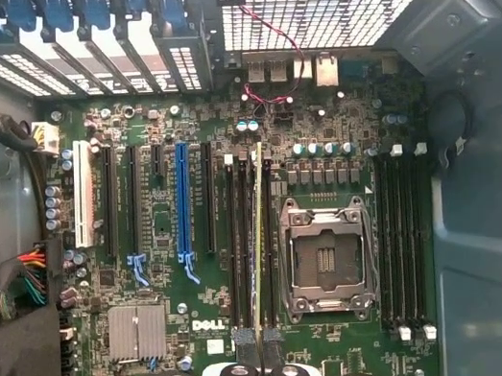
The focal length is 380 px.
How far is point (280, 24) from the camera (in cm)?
24.2
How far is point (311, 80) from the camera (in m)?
0.298
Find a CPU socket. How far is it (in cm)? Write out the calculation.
Location: (328, 275)
Edges: (324, 209), (330, 311)
Span in pixels = √((330 - 324)² + (311 - 209)²) = 102 px
True span ≈ 8.3 cm
Distance from the camera = focal length · true span / span in pixels = 380 · 8.3 / 102 = 30.9 cm
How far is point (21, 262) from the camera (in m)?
0.265
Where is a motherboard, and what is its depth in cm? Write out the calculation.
Location: (219, 214)
Edges: (65, 250), (430, 227)
Span in pixels = √((430 - 65)² + (250 - 227)²) = 366 px
True span ≈ 30.5 cm
Distance from the camera = focal length · true span / span in pixels = 380 · 30.5 / 366 = 31.7 cm
